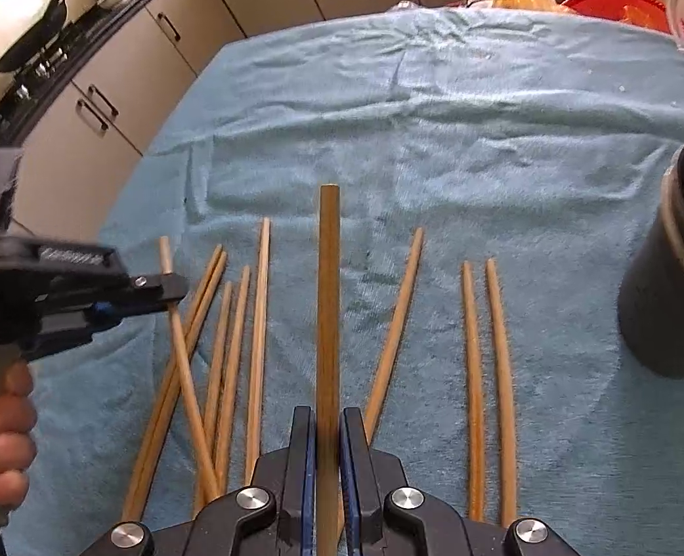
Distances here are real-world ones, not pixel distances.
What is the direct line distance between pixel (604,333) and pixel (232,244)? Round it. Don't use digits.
twenty-six centimetres
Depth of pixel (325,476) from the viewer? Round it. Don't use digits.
eleven centimetres
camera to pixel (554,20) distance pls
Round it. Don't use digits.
thirty-three centimetres
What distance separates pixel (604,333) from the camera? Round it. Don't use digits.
nineteen centimetres
